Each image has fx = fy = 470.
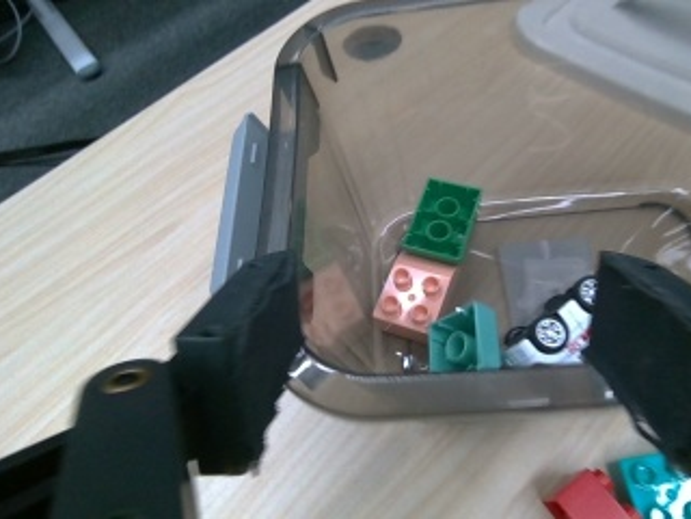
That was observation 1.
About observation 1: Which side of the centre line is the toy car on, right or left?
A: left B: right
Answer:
B
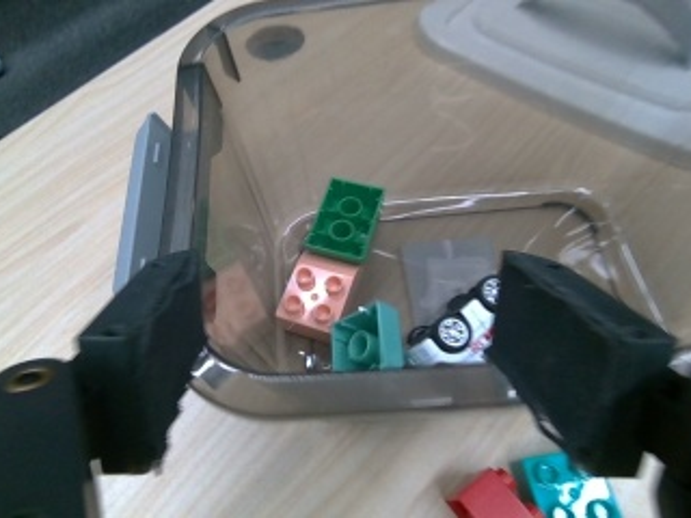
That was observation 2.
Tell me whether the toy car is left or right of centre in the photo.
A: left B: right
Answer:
B
